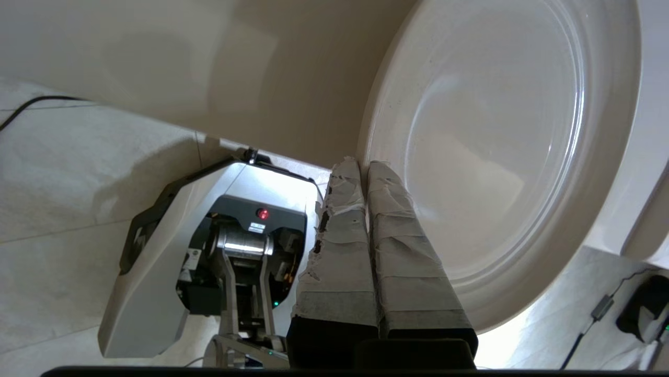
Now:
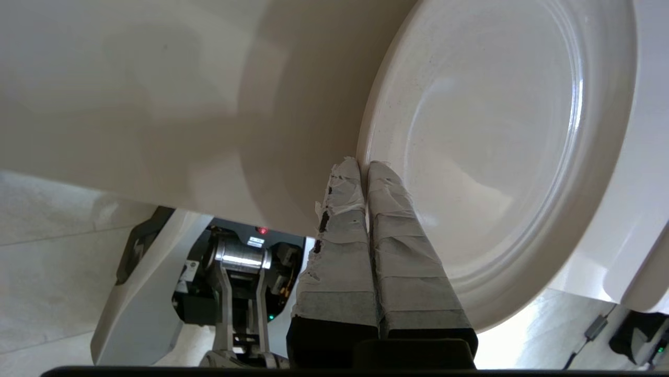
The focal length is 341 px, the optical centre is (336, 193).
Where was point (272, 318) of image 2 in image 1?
[276, 304]
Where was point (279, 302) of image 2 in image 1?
[283, 288]
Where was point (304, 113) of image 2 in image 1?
[286, 29]
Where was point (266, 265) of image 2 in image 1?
[269, 251]
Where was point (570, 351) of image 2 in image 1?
[577, 331]
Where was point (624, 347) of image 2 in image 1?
[632, 326]
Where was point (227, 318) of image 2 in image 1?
[232, 303]
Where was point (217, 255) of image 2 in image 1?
[219, 243]
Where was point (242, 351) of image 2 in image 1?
[248, 335]
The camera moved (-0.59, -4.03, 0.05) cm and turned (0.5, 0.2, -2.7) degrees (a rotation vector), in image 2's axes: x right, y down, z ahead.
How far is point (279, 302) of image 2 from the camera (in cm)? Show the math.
Same point in image 1: (283, 288)
Lens distortion: small
Corrected for the turn = (283, 288) rotated by (-0.5, -0.2, 2.7) degrees = (277, 289)
Parallax in y = 289 − 302 = -13 px
Pixels from centre = 289 − 193 = 96 px
Depth = (focal length × move down − pixels from centre × move ahead) ÷ parallax = (341 × (-4.03) − 96 × 0.05) ÷ (-13) = (-1374.23 − 4.8) ÷ (-13) = -1379.03 ÷ (-13) = 106.1 cm
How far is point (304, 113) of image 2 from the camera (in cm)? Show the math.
Same point in image 1: (286, 29)
Lens distortion: small
Corrected for the turn = (286, 29) rotated by (-0.5, -0.2, 2.7) degrees = (293, 30)
Parallax in y = 30 − 113 = -83 px
Pixels from centre = 30 − 193 = -163 px
Depth = (focal length × move down − pixels from centre × move ahead) ÷ parallax = (341 × (-4.03) − (-163) × 0.05) ÷ (-83) = (-1374.23 − (-8.15)) ÷ (-83) = -1366.08 ÷ (-83) = 16.5 cm
